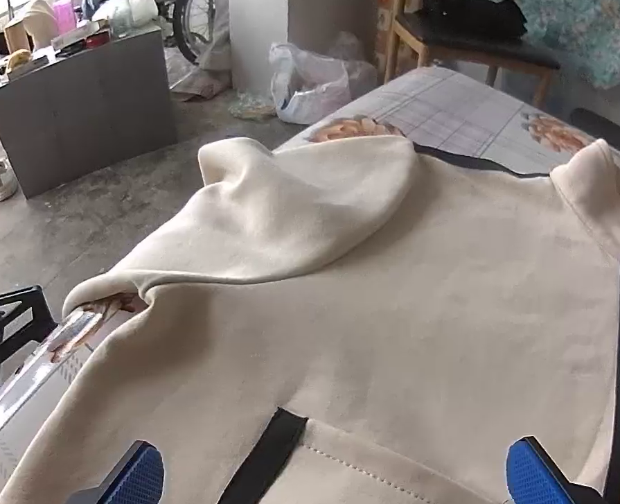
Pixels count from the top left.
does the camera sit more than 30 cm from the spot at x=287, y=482 no
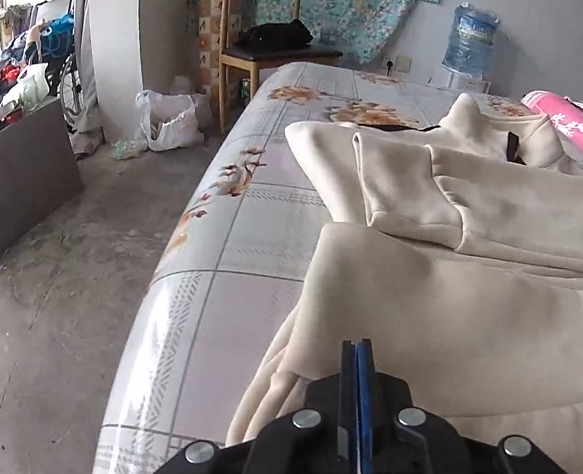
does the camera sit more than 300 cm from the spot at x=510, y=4 no
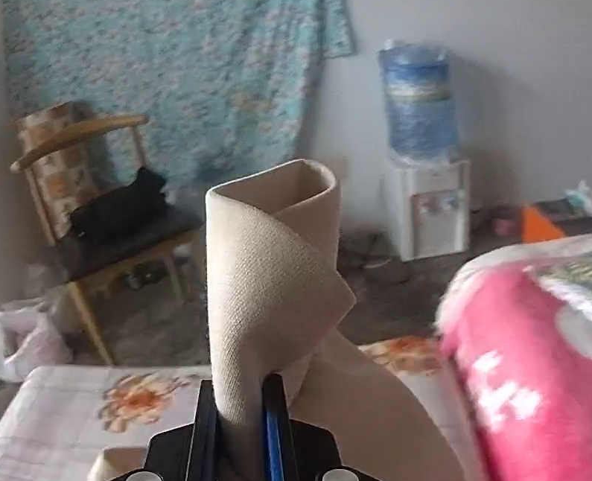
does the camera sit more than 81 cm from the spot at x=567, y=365 no
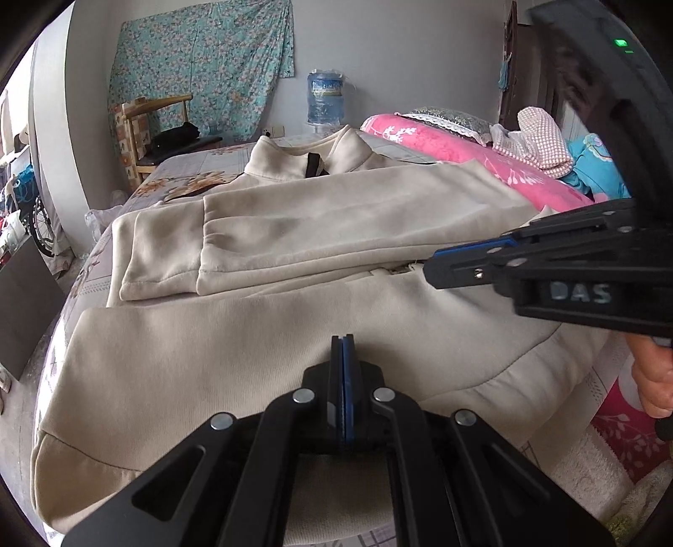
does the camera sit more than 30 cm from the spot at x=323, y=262 no
